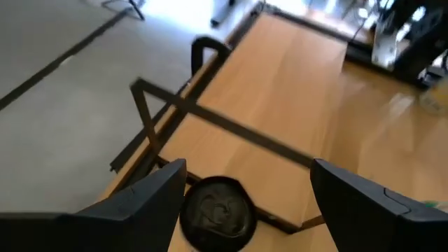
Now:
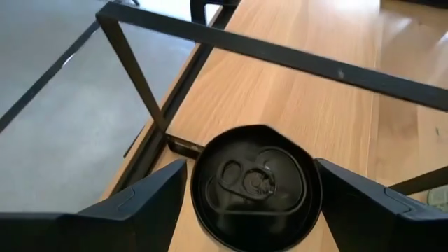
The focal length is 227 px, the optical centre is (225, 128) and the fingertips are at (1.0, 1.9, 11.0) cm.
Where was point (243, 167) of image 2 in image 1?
[215, 201]
